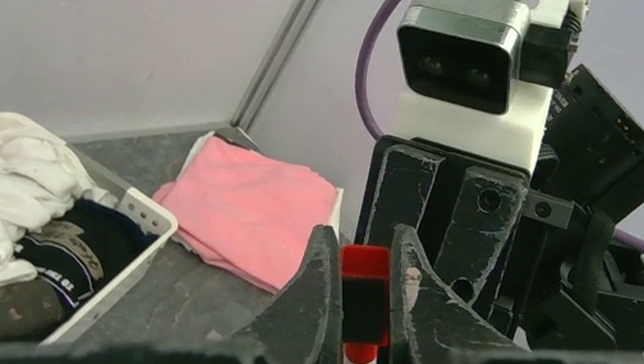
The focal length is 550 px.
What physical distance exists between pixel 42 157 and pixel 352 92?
45.6 centimetres

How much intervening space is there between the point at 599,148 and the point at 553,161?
2.1 cm

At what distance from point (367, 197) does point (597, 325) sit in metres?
0.140

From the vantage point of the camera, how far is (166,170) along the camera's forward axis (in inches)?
30.20

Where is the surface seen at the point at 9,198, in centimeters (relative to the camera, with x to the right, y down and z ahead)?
(-25.7, 1.3, 48.3)

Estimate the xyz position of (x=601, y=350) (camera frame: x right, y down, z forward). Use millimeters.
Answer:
(136, 82, 257)

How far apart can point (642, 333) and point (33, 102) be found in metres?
0.668

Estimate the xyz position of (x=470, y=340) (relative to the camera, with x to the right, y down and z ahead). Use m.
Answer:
(0.020, 0.022, 0.074)

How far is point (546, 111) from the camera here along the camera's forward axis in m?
0.202

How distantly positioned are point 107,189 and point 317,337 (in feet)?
1.780

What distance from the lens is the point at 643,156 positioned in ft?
0.784

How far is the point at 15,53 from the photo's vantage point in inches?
24.37

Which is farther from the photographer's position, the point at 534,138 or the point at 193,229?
the point at 193,229

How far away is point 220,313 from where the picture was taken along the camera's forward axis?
62.2cm

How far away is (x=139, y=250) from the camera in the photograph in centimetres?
55.4

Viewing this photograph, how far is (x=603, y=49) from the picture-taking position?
63.6 centimetres

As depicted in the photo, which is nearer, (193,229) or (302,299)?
(302,299)

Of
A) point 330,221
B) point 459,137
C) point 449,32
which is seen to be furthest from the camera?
point 330,221

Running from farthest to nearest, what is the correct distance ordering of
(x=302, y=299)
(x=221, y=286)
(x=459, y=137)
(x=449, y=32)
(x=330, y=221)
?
(x=330, y=221)
(x=221, y=286)
(x=459, y=137)
(x=449, y=32)
(x=302, y=299)

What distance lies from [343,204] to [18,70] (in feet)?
1.582

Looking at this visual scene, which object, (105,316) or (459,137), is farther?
(105,316)

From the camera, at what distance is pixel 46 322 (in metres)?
0.432

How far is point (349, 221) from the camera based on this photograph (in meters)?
0.899
